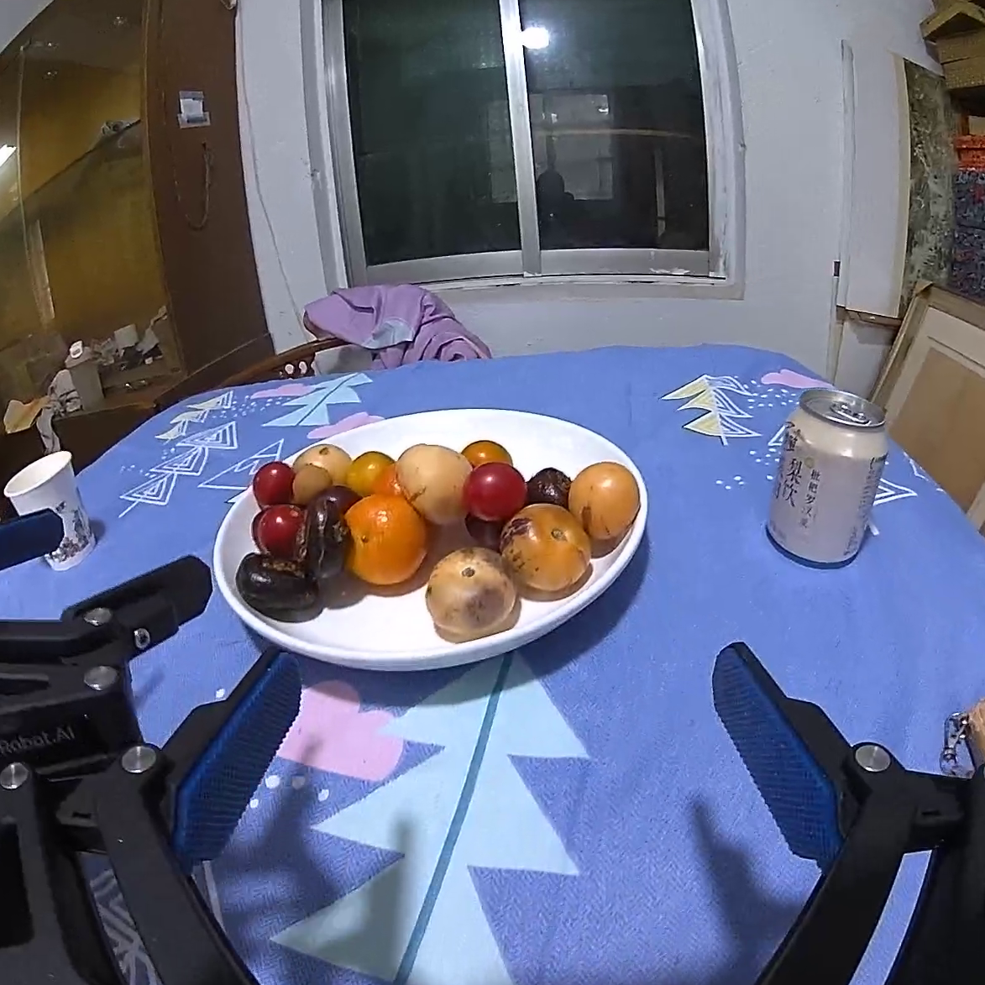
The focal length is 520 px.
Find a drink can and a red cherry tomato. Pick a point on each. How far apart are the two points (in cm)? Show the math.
Drink can: at (834, 449), depth ≈ 23.0 cm
Red cherry tomato: at (494, 490), depth ≈ 24.8 cm
Difference across the image ≈ 17.7 cm
Depth difference = 24.8 − 23.0 = 1.8 cm
Total distance = √(difference across the image² + depth difference²) = √(17.7² + 1.8²) = 17.8 cm
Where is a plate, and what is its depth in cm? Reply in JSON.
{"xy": [372, 631], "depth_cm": 24.6}
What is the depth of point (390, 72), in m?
1.104
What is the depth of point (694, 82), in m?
1.010
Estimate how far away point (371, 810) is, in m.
0.172
